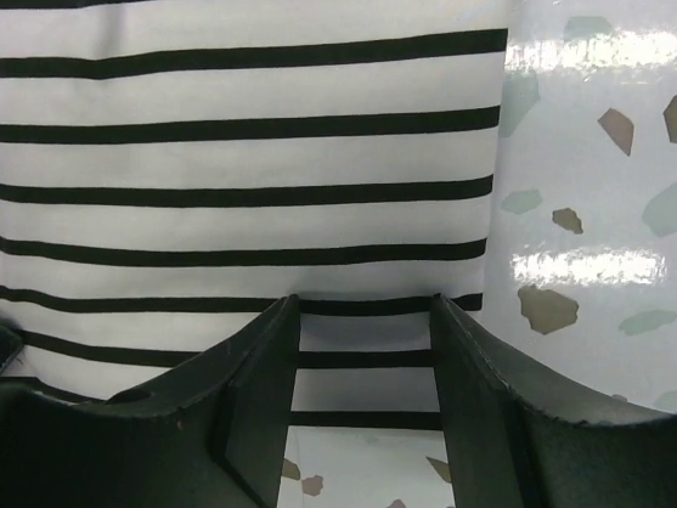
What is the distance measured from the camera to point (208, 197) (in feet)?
0.483

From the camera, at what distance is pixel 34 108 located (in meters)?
0.151

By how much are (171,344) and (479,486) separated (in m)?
0.115

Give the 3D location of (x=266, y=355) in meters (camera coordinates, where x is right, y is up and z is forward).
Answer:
(-0.015, -0.021, 0.102)

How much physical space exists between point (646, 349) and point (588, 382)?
20 mm

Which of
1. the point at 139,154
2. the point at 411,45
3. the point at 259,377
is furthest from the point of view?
the point at 139,154

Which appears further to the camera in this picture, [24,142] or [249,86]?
[24,142]

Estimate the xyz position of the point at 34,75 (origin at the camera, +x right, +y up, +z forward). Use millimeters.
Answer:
(-91, 53, 147)

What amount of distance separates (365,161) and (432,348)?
0.062 meters

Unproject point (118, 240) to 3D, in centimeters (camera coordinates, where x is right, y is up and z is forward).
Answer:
(-7.0, 0.4, 15.7)

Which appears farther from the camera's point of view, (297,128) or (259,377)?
(297,128)

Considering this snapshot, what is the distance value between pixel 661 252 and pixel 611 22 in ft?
0.216

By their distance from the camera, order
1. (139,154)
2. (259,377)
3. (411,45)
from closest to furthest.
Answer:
1. (259,377)
2. (411,45)
3. (139,154)

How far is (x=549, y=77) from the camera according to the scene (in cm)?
12.7

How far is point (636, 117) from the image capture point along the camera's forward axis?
125 mm

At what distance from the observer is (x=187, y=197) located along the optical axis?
5.85 inches

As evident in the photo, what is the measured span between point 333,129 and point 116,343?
106 mm

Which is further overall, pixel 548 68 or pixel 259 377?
pixel 548 68

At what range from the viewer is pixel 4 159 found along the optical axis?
0.159 m

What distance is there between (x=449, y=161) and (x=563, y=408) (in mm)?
81

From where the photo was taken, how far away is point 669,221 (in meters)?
0.130

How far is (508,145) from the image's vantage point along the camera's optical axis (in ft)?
0.439

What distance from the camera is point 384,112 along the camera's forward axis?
13.0 cm
